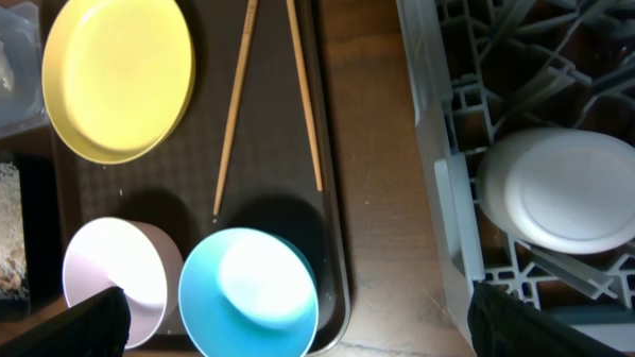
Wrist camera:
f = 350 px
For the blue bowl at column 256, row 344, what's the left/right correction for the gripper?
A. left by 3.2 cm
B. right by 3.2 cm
A. left by 3.2 cm
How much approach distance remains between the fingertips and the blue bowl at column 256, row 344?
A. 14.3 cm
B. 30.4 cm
A. 14.3 cm
